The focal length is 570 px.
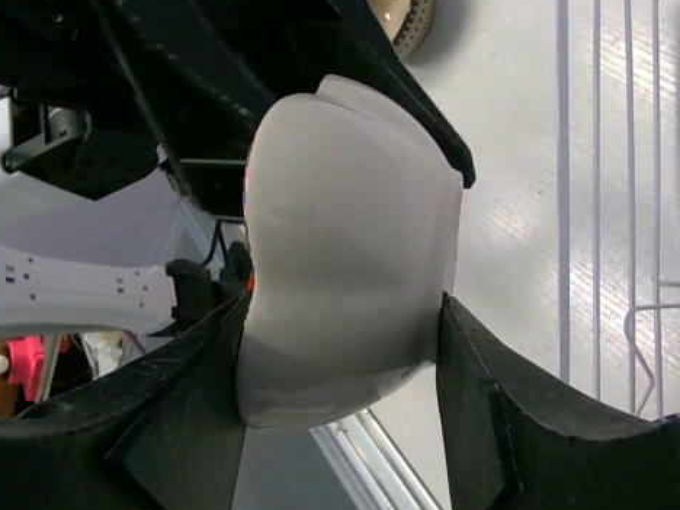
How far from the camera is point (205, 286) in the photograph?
2.211 ft

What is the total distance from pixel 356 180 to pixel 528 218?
0.359 m

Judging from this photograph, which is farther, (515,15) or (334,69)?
(515,15)

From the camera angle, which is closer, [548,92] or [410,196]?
[410,196]

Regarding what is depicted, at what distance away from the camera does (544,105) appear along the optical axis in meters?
0.441

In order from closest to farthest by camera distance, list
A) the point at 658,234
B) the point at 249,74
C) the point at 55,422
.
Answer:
the point at 55,422
the point at 249,74
the point at 658,234

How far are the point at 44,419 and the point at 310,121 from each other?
0.077 m

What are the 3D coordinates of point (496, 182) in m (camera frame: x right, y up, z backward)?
(0.132, 0.061, -0.475)

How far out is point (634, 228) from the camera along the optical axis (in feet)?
1.170

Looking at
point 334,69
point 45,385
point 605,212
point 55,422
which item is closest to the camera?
point 55,422

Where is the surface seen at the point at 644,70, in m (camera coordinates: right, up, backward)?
(0.211, 0.128, -0.380)

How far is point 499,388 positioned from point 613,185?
0.362 metres

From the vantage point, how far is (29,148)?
1.006 feet

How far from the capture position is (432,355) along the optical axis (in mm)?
138

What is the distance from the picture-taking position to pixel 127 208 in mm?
910

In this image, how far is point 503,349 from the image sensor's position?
10.4 centimetres

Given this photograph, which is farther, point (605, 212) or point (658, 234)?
point (605, 212)

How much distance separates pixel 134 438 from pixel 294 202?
2.31 inches

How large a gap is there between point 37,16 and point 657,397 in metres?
0.407

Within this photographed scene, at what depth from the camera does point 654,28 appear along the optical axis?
373mm

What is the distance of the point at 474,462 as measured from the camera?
88mm

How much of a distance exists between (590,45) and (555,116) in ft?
0.187

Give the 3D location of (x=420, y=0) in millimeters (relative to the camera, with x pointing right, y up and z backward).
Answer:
(70, 222, -486)
